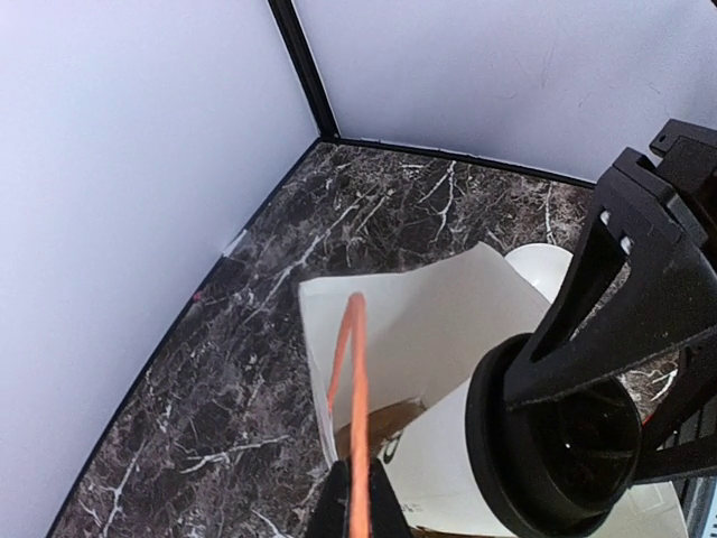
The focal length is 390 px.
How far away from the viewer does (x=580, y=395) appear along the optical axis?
0.12 m

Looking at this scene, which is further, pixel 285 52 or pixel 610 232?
pixel 285 52

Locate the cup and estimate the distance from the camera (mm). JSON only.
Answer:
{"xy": [448, 460], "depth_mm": 127}

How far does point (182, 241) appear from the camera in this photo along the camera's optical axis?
0.60 metres

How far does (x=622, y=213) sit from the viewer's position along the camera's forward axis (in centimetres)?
8.6

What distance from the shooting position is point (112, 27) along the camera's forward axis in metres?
0.38

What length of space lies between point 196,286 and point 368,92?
49.3 centimetres

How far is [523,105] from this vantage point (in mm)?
558

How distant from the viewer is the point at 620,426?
0.12 m

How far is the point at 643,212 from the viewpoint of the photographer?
75 millimetres

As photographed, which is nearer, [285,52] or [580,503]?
[580,503]

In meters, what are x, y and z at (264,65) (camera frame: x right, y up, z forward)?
(-0.156, 0.380, 0.635)

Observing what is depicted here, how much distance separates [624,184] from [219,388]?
527 millimetres

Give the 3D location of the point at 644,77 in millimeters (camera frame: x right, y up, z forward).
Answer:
(429, 279, 393)

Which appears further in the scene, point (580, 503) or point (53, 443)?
point (53, 443)

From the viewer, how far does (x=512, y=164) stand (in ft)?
2.18

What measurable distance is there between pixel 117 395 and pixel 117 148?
394mm

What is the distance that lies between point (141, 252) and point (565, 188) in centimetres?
67.4
